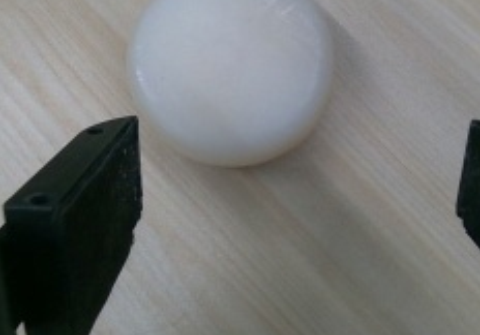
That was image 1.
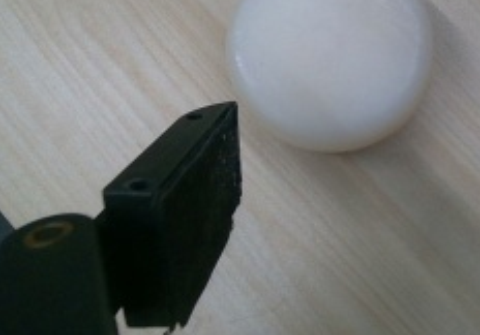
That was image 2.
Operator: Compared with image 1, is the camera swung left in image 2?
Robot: yes
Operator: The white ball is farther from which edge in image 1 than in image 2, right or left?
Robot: right
